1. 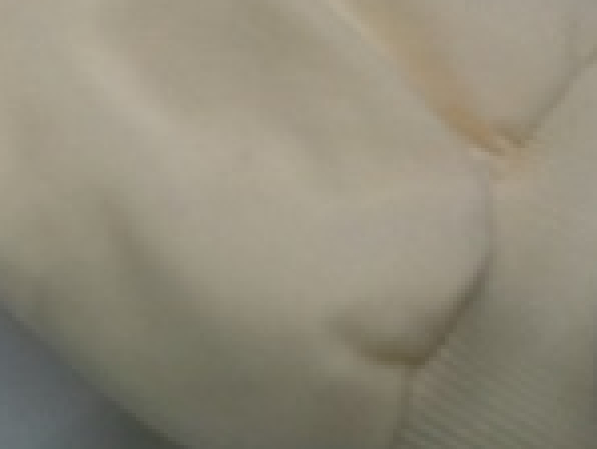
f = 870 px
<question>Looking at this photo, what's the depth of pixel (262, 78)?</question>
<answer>From the viewpoint of this photo, pixel (262, 78) is 12.7 centimetres away.</answer>
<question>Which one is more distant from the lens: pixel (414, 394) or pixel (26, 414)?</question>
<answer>Seen from the camera, of pixel (414, 394) and pixel (26, 414) the further one is pixel (26, 414).</answer>
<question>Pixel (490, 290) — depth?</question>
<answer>Relative to the camera, pixel (490, 290) sits at a depth of 11.5 centimetres.</answer>
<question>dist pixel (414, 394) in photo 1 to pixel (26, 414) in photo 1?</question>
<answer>Measured in 3D, the distance from pixel (414, 394) in photo 1 to pixel (26, 414) in photo 1 is 7.2 centimetres.</answer>
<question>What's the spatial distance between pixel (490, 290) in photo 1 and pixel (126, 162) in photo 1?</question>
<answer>The estimated distance from pixel (126, 162) in photo 1 to pixel (490, 290) in photo 1 is 5.1 centimetres.</answer>
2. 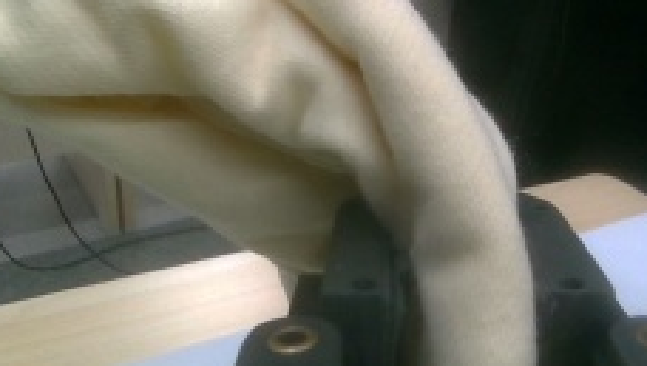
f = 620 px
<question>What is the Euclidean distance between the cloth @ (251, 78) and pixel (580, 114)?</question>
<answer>The distance from the cloth @ (251, 78) to pixel (580, 114) is 149.1 centimetres.</answer>
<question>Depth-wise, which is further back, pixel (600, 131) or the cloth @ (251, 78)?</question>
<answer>Of the pair pixel (600, 131) and the cloth @ (251, 78), the one farther out is pixel (600, 131).</answer>
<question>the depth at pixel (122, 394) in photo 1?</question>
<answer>Relative to the camera, pixel (122, 394) in photo 1 sits at a depth of 12.2 centimetres.</answer>
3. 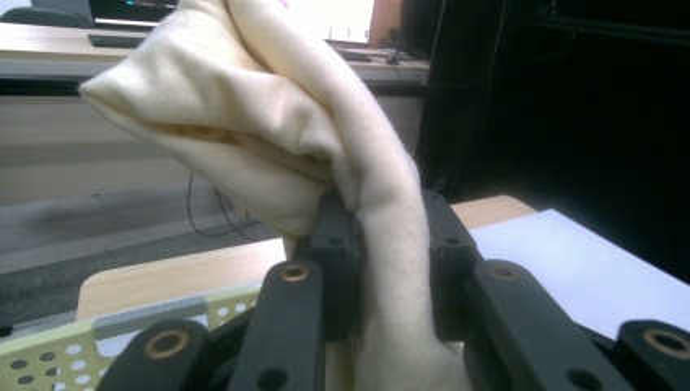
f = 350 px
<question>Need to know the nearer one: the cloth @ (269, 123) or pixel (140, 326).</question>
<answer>Between pixel (140, 326) and the cloth @ (269, 123), the nearer to the camera turns out to be the cloth @ (269, 123).</answer>
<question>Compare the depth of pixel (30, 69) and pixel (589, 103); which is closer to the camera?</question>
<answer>In the comparison between pixel (30, 69) and pixel (589, 103), the closer to the camera is pixel (30, 69).</answer>
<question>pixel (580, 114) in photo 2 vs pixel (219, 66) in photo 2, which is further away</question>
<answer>Seen from the camera, of pixel (580, 114) in photo 2 and pixel (219, 66) in photo 2 the further one is pixel (580, 114) in photo 2.</answer>
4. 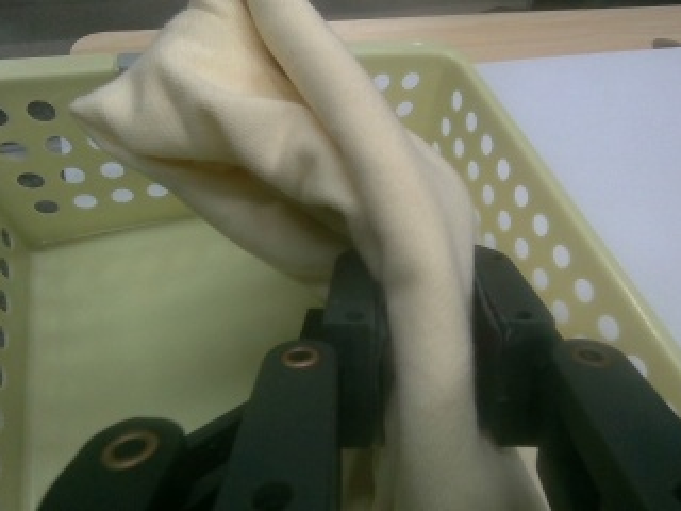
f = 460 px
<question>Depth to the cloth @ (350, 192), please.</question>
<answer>The estimated depth of the cloth @ (350, 192) from the camera is 8.9 centimetres.</answer>
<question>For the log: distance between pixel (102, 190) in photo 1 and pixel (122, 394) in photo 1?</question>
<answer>Measured point to point, pixel (102, 190) in photo 1 and pixel (122, 394) in photo 1 are 2.9 centimetres apart.</answer>
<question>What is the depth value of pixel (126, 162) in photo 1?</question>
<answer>In camera coordinates, pixel (126, 162) in photo 1 has a depth of 11.8 centimetres.</answer>
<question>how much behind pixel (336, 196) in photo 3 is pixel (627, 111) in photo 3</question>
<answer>The additional distance from the camera to pixel (627, 111) in photo 3, beyond pixel (336, 196) in photo 3, is 99.2 centimetres.</answer>
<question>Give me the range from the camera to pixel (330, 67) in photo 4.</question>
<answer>The distance between the lens and pixel (330, 67) in photo 4 is 8.6 centimetres.</answer>
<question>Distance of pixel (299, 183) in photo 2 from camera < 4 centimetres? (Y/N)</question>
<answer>N</answer>
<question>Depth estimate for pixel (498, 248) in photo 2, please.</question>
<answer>The distance from the camera to pixel (498, 248) in photo 2 comes out to 7.8 centimetres.</answer>
